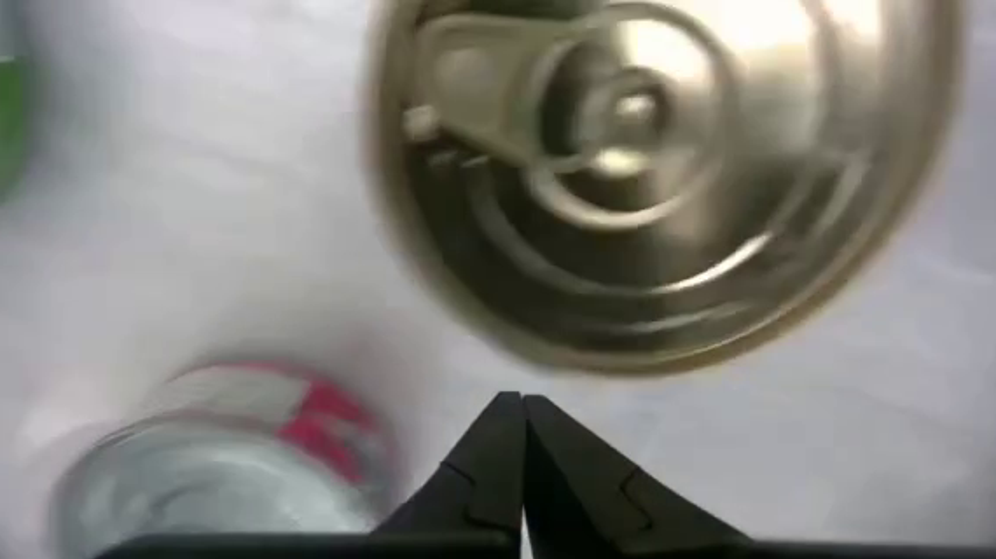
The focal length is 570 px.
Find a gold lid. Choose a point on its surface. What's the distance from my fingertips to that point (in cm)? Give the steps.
Where the fingertips would meet: at (526, 414), depth ≈ 10.9 cm
Gold lid: at (663, 166), depth ≈ 12.7 cm
Ahead = object depth − fingertip depth = 12.7 − 10.9 = 1.8 cm
Right of the fingertips ≈ 3.3 cm
Down from the fingertips ≈ -5.3 cm
Total distance = √(ahead² + right² + down²) = √(1.8² + 3.3² + (-5.3)²) = 6.5 cm
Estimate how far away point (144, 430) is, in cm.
13.4
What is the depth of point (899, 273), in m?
0.139
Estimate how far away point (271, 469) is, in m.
0.136
